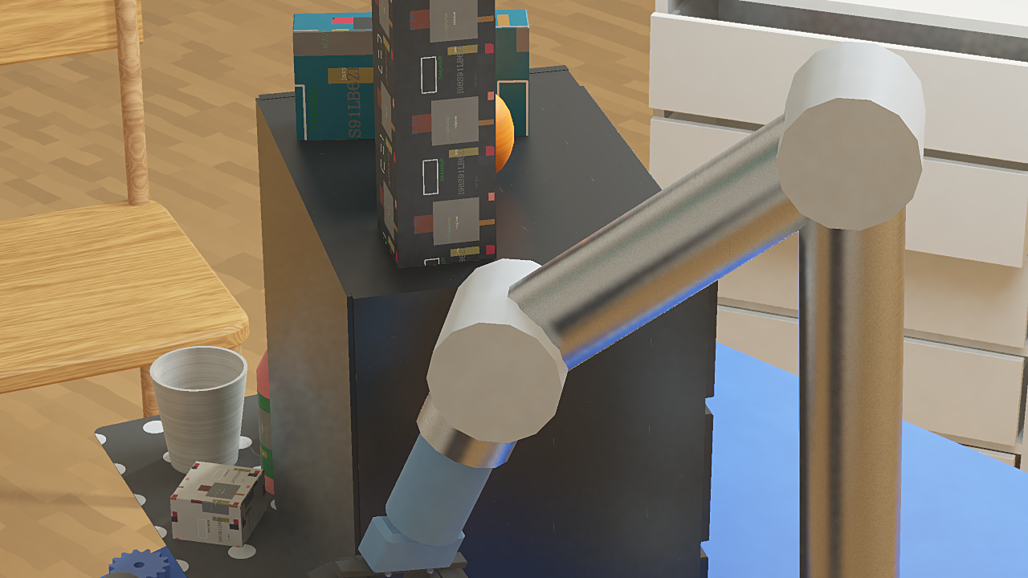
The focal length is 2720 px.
[INFO] more remote of the box at [218, 504] and point [938, 360]: point [938, 360]
[INFO] depth at the cup at [200, 404] (m): 2.28
[INFO] point [472, 297] distance to camera (m): 1.68
[INFO] point [238, 286] distance from lens (m): 4.39
